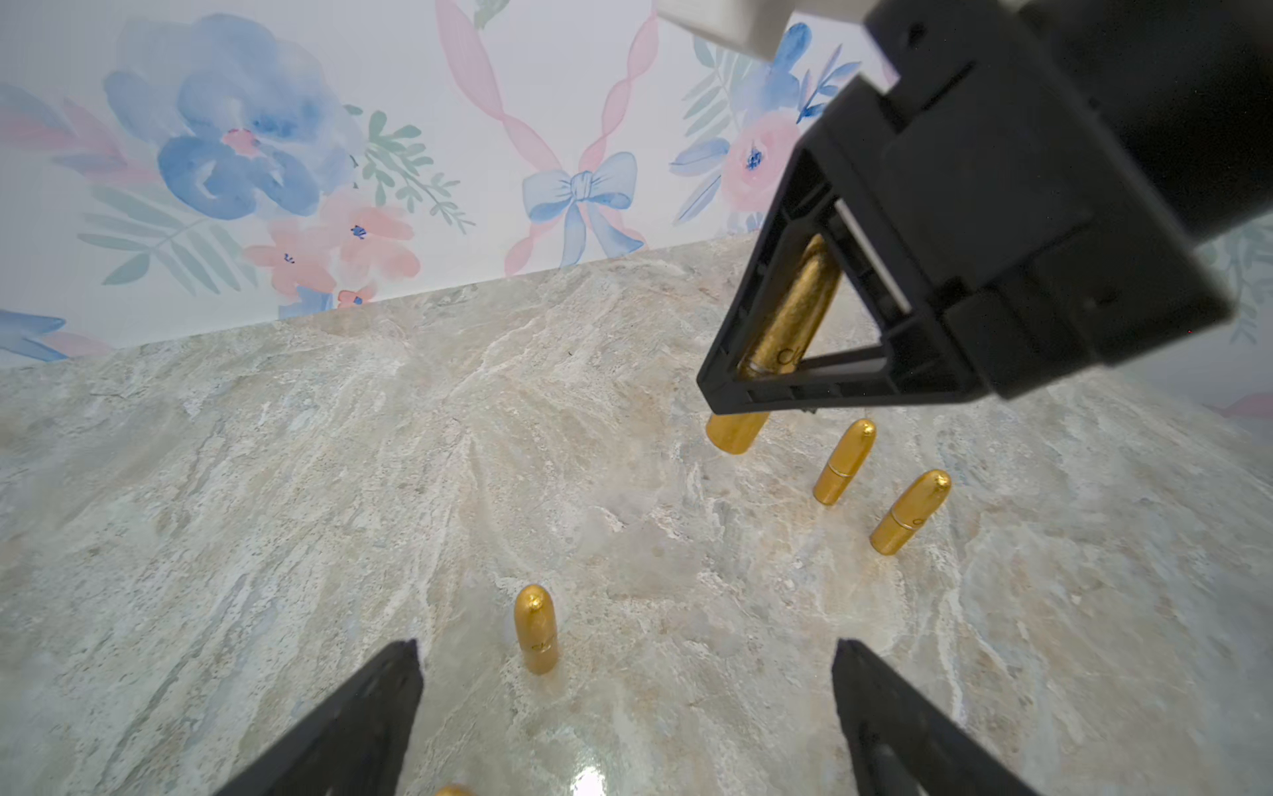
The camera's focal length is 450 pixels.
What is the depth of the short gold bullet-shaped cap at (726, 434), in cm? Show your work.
Actual size: about 1.8 cm
Opposite edges: (707, 435), (758, 433)
Size in pixels = sqrt((758 - 707)^2 + (435 - 433)^2) = 51 px
Distance = focal length * actual size / size in pixels = 450 * 1.8 / 51 = 15.9 cm
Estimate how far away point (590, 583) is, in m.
0.278
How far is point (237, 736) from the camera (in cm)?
21.5
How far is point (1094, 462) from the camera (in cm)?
37.9
